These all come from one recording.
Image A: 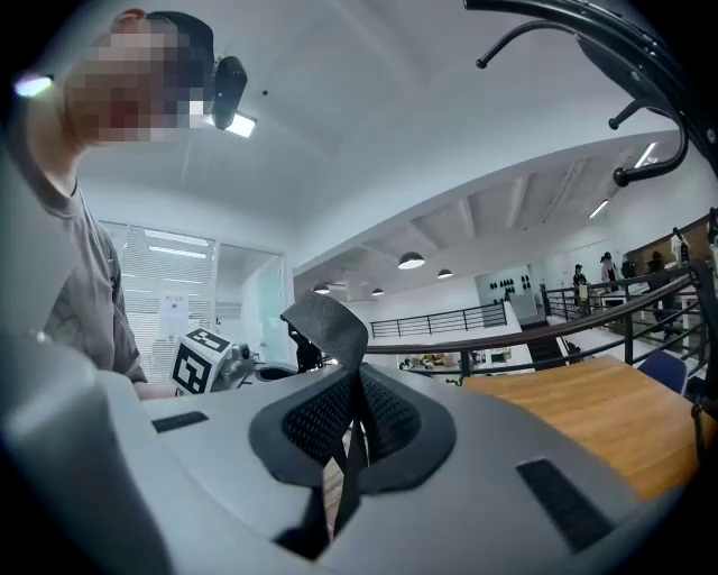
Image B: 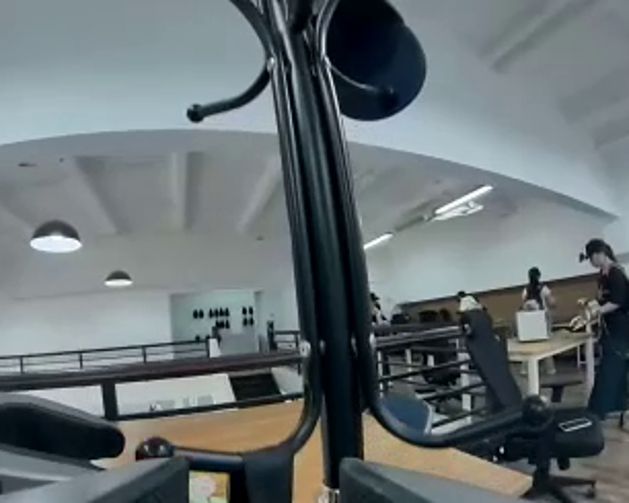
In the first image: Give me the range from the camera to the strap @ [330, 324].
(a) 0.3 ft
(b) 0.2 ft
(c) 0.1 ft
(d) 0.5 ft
a
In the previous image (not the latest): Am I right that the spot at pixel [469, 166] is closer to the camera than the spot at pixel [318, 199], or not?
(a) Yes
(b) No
a
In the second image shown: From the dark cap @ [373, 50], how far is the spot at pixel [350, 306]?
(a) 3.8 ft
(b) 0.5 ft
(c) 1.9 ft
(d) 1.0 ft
d
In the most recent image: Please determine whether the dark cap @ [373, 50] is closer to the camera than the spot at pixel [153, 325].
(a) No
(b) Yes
b
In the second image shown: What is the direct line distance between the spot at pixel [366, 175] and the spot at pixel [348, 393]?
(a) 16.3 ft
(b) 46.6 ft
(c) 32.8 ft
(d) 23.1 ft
a
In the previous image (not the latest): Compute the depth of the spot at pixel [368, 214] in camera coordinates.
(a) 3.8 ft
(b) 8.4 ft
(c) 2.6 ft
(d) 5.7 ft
d
